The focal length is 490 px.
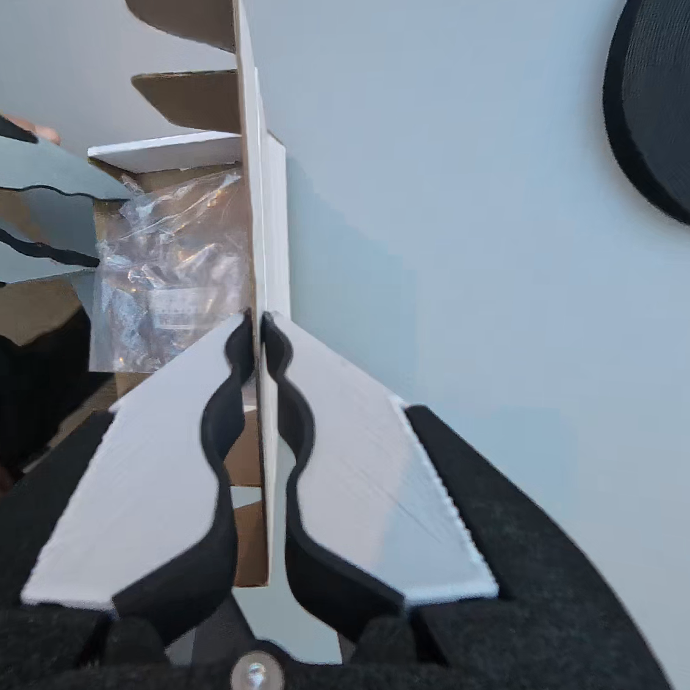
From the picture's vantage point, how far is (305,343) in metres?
0.117

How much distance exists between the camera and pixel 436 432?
0.312 ft

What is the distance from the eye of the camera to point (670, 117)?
301 mm

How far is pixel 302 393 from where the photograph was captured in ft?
0.330

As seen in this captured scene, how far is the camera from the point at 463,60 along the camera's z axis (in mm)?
312

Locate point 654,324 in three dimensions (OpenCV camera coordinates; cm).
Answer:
(18.3, -1.1, 34.1)

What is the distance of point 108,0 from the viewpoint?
29.9 centimetres

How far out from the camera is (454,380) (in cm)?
34.6

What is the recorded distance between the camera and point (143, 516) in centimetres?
6.9

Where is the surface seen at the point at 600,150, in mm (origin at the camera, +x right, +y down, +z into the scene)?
(142, -111, 322)

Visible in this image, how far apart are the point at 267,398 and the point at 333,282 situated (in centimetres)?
19.2

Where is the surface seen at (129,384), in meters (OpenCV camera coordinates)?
(-0.133, 0.024, 0.278)

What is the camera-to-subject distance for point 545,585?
7.0 cm
